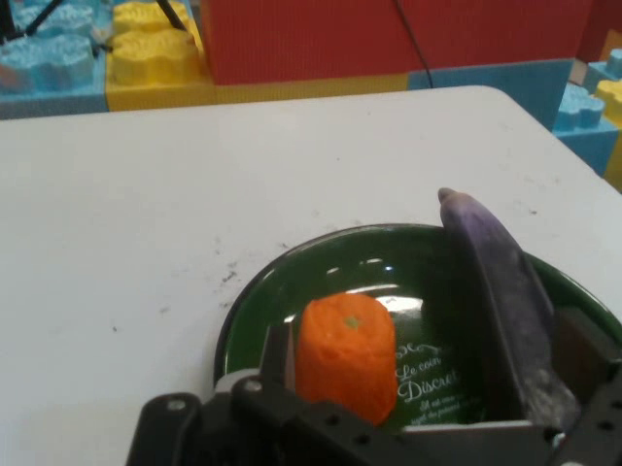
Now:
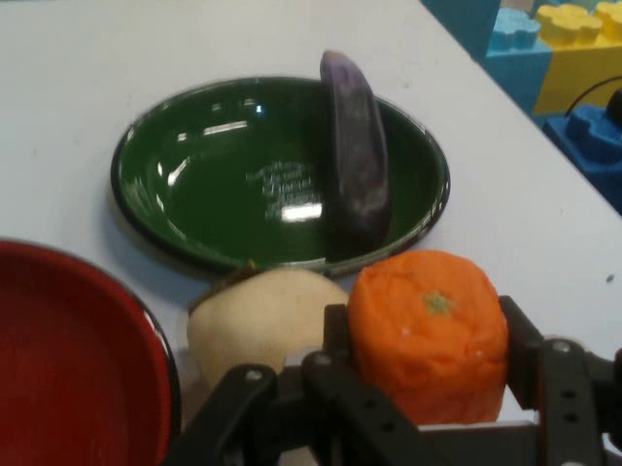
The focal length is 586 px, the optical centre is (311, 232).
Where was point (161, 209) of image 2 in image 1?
hidden
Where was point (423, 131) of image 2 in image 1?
[597, 297]
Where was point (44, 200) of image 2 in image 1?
[133, 405]
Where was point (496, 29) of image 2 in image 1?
[560, 109]
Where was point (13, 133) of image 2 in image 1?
[86, 301]
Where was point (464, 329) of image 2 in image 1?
moved
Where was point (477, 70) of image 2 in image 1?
[606, 190]
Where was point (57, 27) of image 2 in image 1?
[124, 152]
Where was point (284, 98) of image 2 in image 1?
[407, 247]
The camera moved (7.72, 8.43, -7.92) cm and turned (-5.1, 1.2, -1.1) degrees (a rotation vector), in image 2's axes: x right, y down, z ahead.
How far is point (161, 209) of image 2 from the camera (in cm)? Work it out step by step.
Match in image 1: hidden, so can't triangulate
Depth ≈ 39.9 cm
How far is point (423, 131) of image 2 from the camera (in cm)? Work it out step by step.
Match in image 1: (597, 297)
Lens distortion: small
With the camera's turn undone = (597, 297) rotated by (5.1, -1.2, 1.1) degrees = (579, 249)
Parallax in x = 579 - 423 = 156 px
Pixels from centre = 579 - 311 = 268 px
Depth = (focal length × move right - pixels from centre × move ahead) / parallax = (586 × 7.72 - 268 × (-7.92)) / 156 = (4523.92 - (-2122.56)) / 156 = 6646.48 / 156 = 42.6 cm
